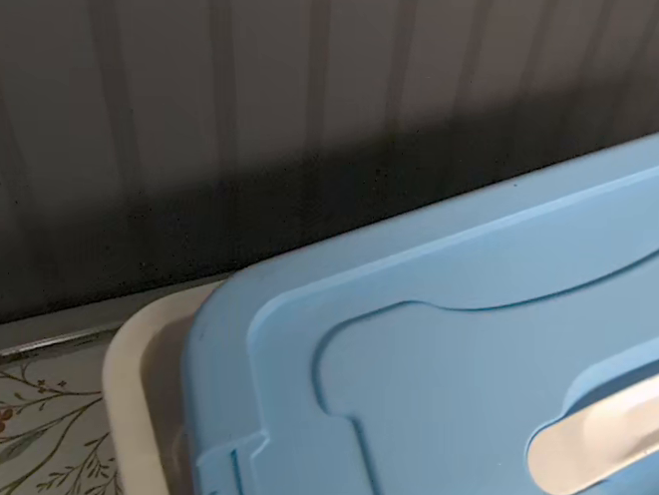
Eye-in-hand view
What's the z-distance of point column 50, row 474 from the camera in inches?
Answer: 18.1
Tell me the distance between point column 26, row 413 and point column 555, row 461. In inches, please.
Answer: 13.8
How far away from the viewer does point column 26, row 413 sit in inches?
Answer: 18.9
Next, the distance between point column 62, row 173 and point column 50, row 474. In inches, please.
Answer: 6.4
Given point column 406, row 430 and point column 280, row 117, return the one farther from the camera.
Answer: point column 280, row 117
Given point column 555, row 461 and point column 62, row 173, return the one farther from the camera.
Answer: point column 62, row 173
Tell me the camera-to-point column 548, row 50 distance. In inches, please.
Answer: 19.7
